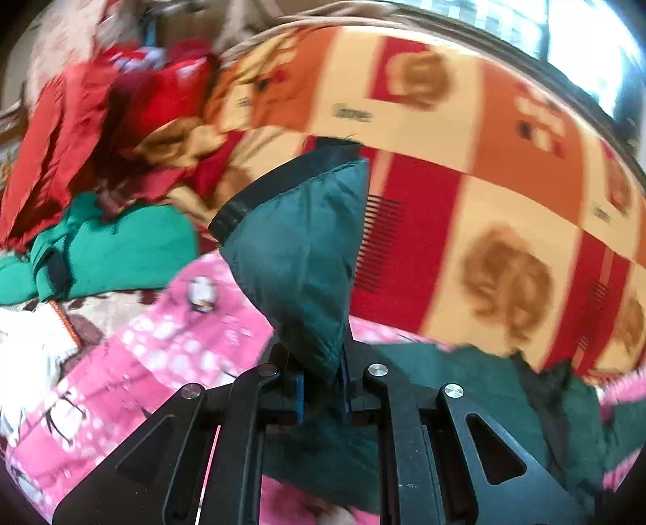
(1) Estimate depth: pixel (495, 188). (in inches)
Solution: 11.9
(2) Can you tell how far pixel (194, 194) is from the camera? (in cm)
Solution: 33.6
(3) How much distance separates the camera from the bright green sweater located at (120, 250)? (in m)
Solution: 0.222
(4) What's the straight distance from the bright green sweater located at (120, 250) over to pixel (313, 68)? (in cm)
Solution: 40.8
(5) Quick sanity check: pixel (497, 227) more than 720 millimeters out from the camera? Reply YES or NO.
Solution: NO.
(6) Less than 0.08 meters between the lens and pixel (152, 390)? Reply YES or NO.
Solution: NO.
